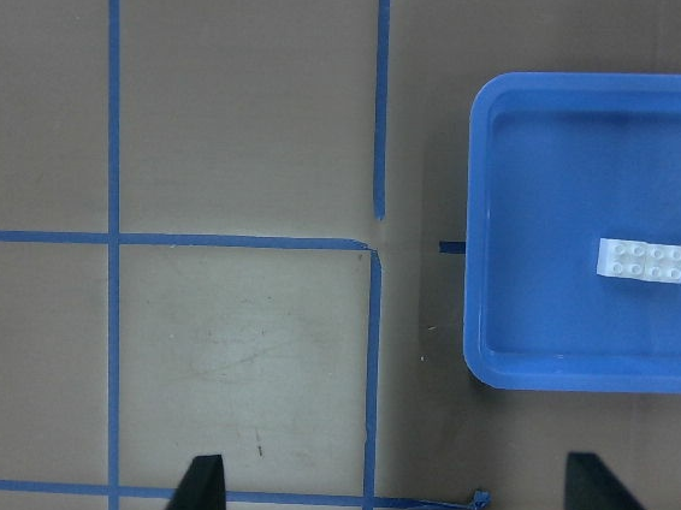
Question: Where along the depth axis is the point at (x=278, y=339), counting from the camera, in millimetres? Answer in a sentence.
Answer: Looking through the camera, the point at (x=278, y=339) is about 515 millimetres away.

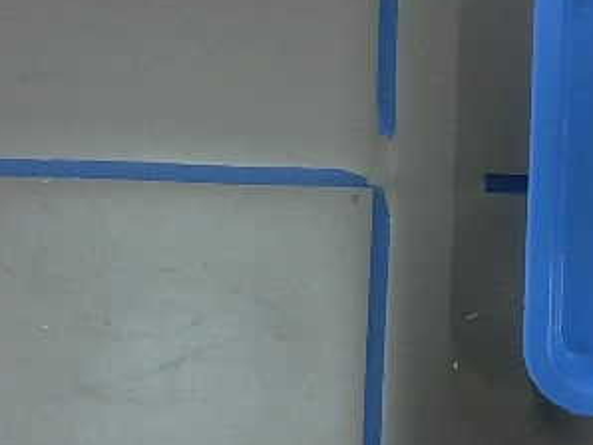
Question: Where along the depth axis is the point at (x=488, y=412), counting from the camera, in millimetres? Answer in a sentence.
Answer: Looking through the camera, the point at (x=488, y=412) is about 513 millimetres away.

